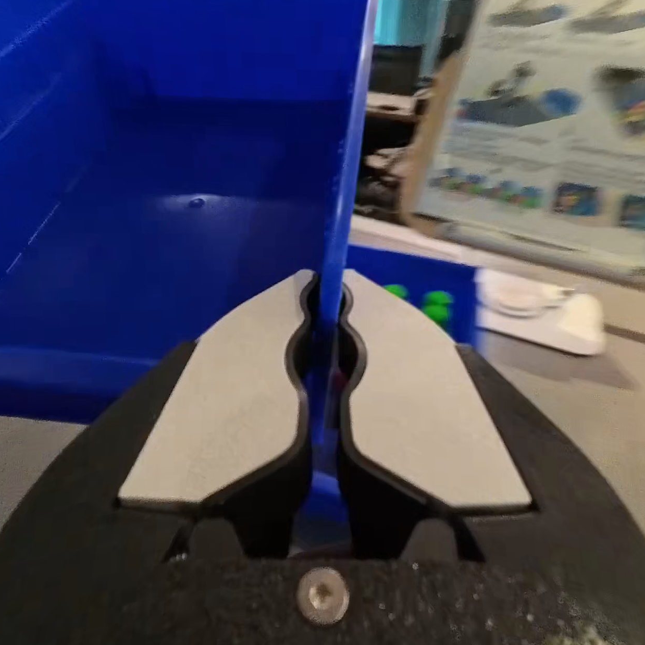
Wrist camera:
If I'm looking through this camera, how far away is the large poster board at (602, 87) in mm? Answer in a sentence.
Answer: The camera depth at the large poster board at (602, 87) is 433 millimetres.
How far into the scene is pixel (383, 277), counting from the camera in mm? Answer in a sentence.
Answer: The distance between the lens and pixel (383, 277) is 511 millimetres.
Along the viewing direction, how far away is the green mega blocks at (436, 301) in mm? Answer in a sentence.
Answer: From the viewpoint of this photo, the green mega blocks at (436, 301) are 456 millimetres away.
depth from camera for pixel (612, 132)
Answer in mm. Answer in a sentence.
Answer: The distance between the lens and pixel (612, 132) is 430 millimetres.
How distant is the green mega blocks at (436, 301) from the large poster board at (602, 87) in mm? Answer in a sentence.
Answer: The distance of the large poster board at (602, 87) from the green mega blocks at (436, 301) is about 286 millimetres.
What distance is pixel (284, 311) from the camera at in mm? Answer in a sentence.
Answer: From where the picture was taken, pixel (284, 311) is about 105 millimetres away.
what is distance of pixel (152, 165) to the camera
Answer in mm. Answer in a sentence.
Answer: Pixel (152, 165) lies at roughly 287 millimetres from the camera.
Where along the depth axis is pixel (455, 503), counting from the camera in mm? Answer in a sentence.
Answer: As far as I can tell, pixel (455, 503) is 64 millimetres from the camera.
